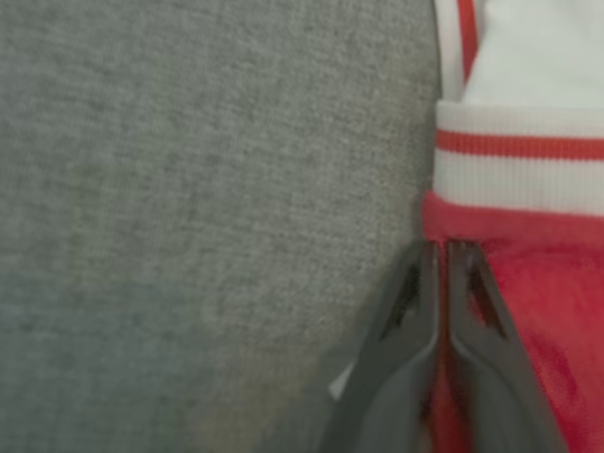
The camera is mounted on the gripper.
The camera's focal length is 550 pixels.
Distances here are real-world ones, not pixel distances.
direct distance pixel x=418, y=3–pixel x=594, y=131	4.2 cm
pixel x=542, y=286 camera distance	9.4 cm
pixel x=303, y=155 distance from lens	9.5 cm
range to pixel x=594, y=131	9.0 cm
pixel x=418, y=3 z-depth	10.3 cm
